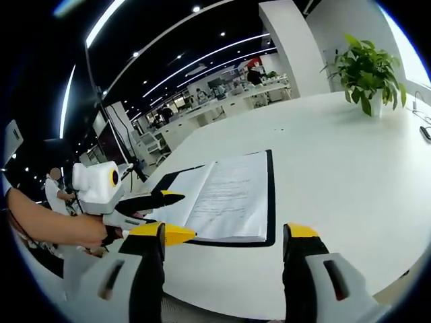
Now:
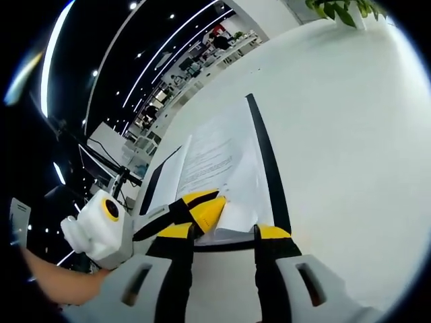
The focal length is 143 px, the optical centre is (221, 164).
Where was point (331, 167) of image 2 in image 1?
[304, 215]
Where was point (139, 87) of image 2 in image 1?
[165, 86]
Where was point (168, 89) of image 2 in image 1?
[189, 99]
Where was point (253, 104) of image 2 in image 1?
[270, 161]
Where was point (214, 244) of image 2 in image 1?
[225, 242]
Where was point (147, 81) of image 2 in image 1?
[174, 83]
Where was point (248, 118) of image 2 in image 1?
[264, 170]
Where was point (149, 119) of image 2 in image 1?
[161, 119]
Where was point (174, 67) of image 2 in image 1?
[202, 81]
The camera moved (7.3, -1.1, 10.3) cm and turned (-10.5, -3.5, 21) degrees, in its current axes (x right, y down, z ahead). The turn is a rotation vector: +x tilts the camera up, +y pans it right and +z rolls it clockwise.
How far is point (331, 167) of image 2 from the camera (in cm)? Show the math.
In image 1: (304, 215)
Lens distortion: too large to triangulate
Estimated depth ≈ 10.7 cm
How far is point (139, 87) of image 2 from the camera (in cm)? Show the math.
In image 1: (165, 86)
Lens distortion: too large to triangulate
Estimated depth ≈ 447.3 cm
